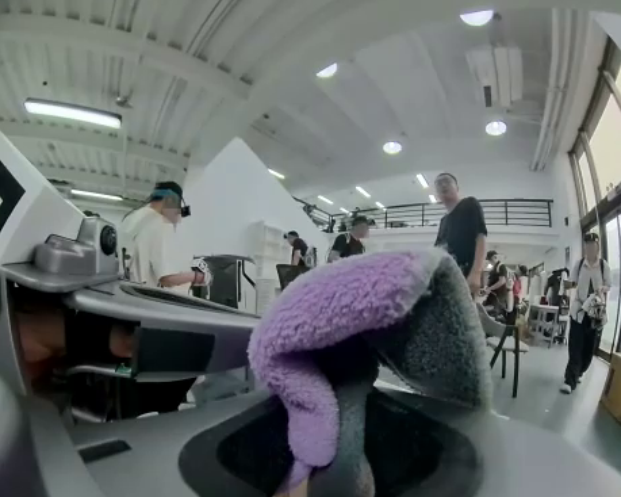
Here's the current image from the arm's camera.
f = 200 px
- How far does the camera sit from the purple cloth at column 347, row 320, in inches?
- Maybe 2.2 in.
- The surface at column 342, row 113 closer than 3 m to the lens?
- no
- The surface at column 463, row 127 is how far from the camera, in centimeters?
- The camera is 369.0 cm from the surface at column 463, row 127.
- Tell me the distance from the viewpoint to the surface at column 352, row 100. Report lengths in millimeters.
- Looks like 3911 mm.
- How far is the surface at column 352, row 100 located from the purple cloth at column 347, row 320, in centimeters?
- The distance is about 504.0 cm.
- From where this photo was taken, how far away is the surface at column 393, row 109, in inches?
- Roughly 153.0 in.
